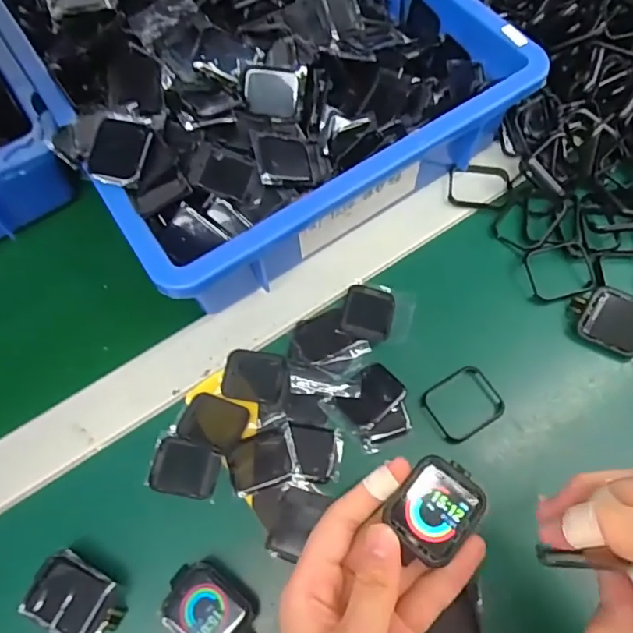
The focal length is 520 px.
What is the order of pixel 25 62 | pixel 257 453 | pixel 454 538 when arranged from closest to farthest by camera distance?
pixel 454 538 < pixel 257 453 < pixel 25 62

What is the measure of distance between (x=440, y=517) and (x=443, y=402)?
9.3cm

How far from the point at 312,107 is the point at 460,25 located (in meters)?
0.134

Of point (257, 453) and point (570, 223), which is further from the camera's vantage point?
point (570, 223)

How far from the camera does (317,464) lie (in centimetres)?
31.0

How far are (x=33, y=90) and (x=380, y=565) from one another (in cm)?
35.6

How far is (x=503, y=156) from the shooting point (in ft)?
1.297

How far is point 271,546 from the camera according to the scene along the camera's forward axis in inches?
11.65

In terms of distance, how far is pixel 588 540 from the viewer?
178 mm

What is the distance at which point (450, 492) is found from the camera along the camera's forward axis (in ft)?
0.809

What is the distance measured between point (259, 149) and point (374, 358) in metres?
0.149

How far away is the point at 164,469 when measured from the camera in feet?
1.023

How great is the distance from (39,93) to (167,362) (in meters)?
0.195

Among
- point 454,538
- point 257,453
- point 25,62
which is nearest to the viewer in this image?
point 454,538

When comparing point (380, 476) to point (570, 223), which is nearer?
point (380, 476)

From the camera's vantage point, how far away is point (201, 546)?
0.547 meters

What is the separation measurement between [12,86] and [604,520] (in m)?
0.412

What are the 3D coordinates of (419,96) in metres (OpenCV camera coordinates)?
(0.073, -0.156, 0.367)

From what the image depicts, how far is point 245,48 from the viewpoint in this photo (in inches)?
13.54

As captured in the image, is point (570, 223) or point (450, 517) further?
point (570, 223)

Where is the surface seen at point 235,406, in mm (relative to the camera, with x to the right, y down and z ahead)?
(-51, 57, 325)

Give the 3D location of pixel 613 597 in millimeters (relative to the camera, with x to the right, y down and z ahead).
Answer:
(110, 104, 191)

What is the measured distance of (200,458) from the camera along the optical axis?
0.312 meters
